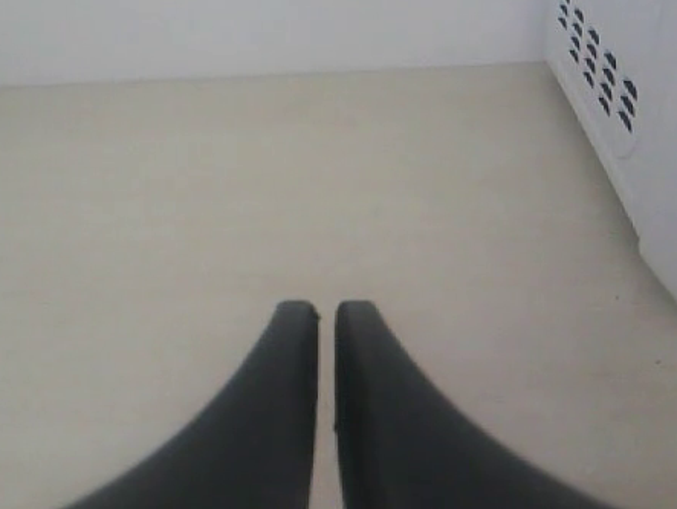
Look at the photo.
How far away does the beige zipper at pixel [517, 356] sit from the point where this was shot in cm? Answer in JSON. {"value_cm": null}
